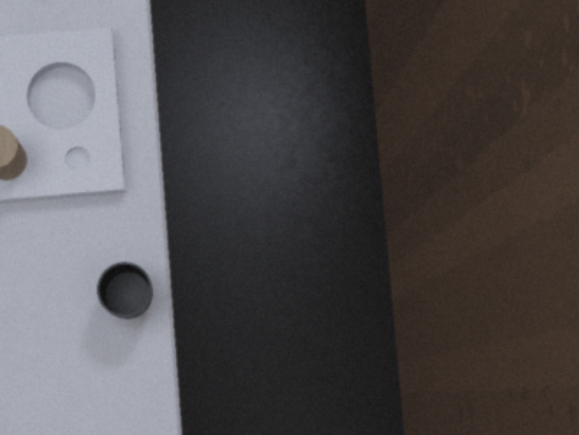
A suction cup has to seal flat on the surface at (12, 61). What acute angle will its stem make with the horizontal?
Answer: 90°
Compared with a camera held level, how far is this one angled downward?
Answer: 80°
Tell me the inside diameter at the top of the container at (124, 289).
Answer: 2.8 centimetres
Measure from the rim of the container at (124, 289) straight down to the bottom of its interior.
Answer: 3.2 centimetres
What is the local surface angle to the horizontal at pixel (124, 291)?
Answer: 0°
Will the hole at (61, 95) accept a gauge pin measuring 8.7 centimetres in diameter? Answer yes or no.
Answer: no
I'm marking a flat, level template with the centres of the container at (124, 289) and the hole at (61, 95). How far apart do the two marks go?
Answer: 12.3 centimetres
